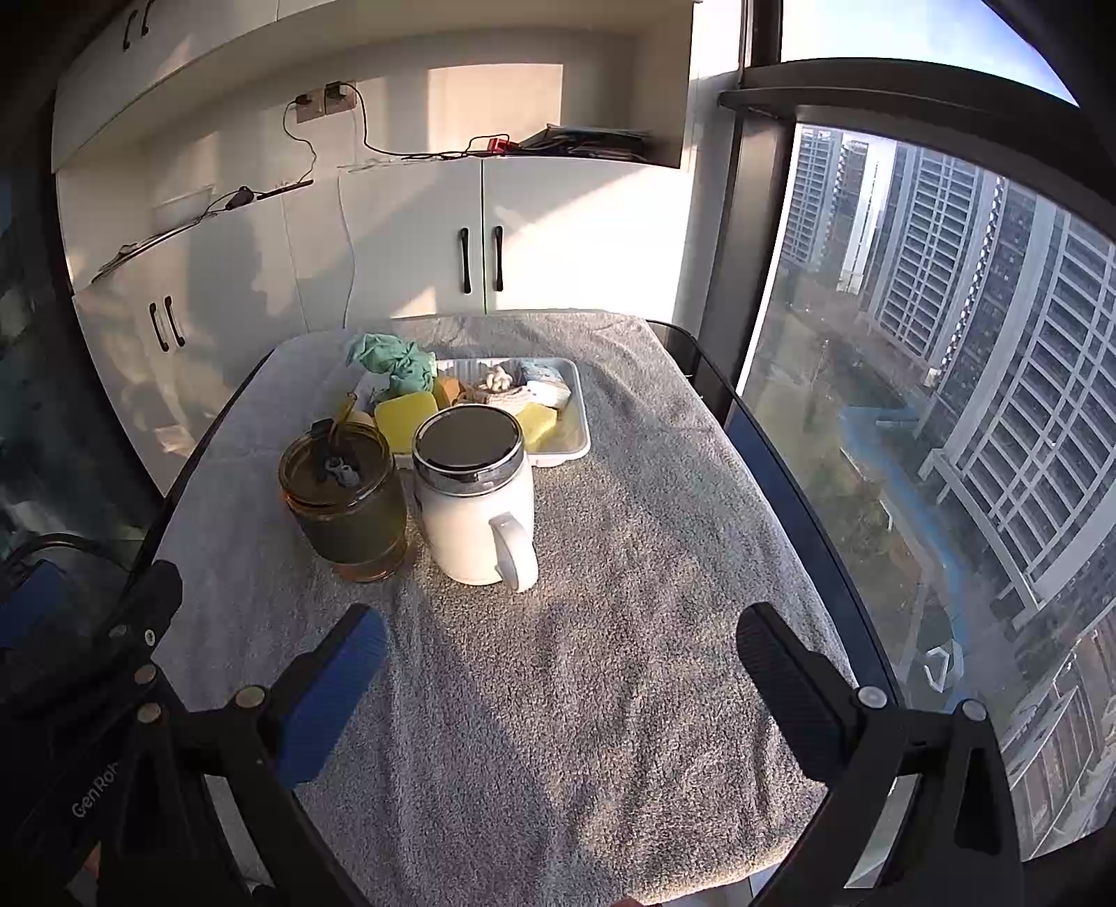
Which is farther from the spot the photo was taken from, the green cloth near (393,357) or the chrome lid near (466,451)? Of the green cloth near (393,357) and the chrome lid near (466,451), the camera is farther from the green cloth.
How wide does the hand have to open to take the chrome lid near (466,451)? From the image, the width of the chrome lid near (466,451) is estimated at 7.3 cm.
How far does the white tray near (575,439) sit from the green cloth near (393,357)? In the real scene, the green cloth near (393,357) and the white tray near (575,439) are separated by 22.0 cm, point to point.
